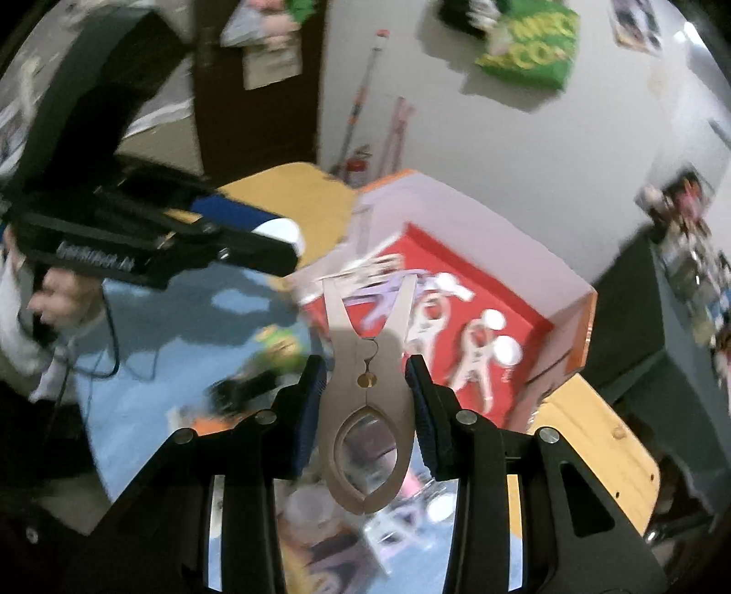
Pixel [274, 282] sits 13 inches from the camera.
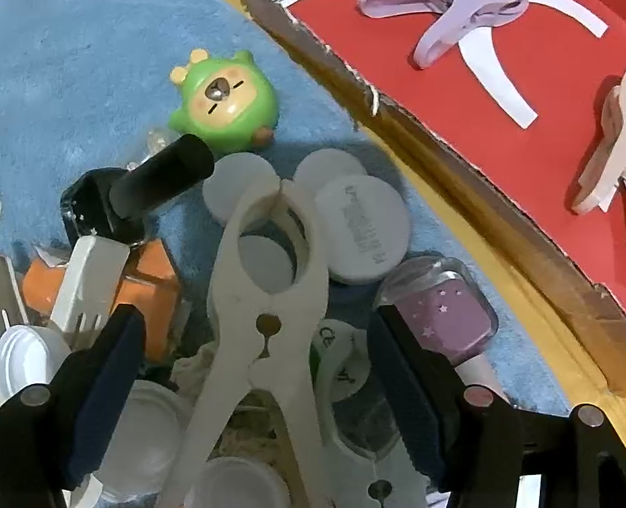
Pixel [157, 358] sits 6 inches from the camera.
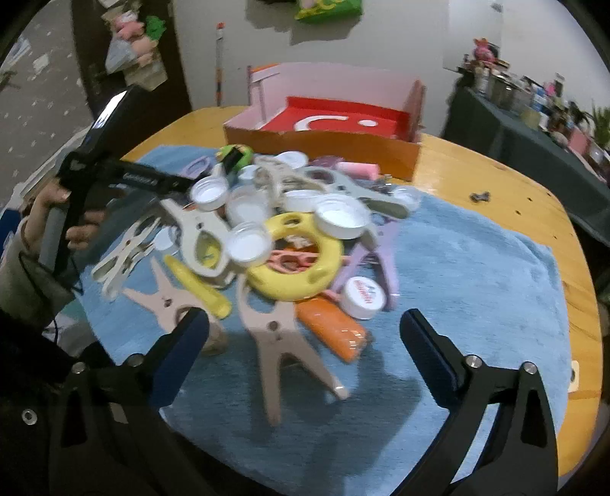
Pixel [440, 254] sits 8 inches from the camera.
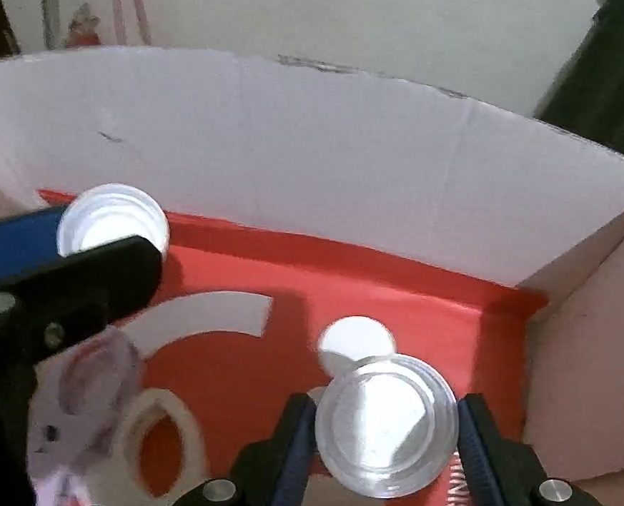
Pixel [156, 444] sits 6 inches from the camera.
